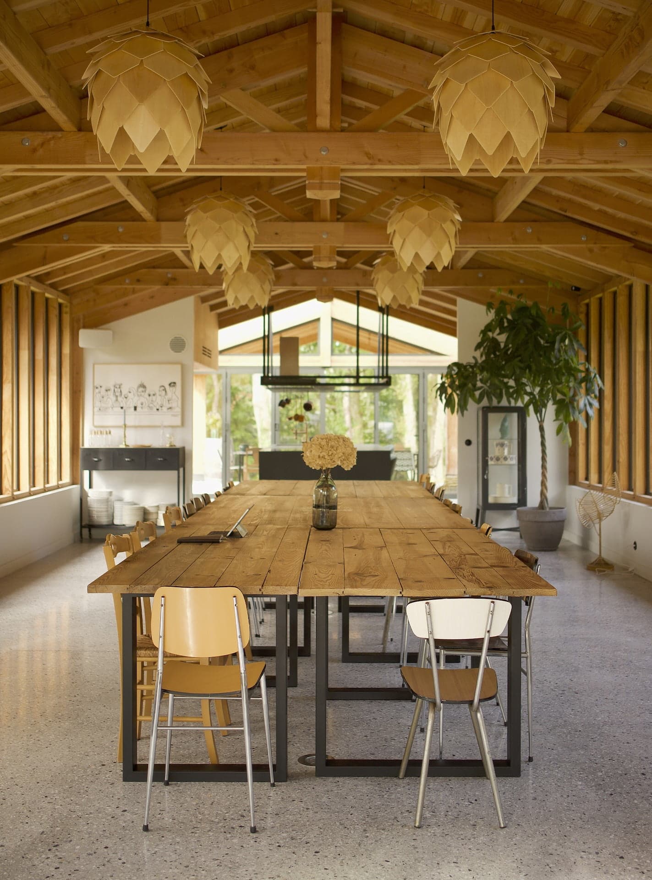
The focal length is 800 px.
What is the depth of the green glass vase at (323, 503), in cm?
439.8
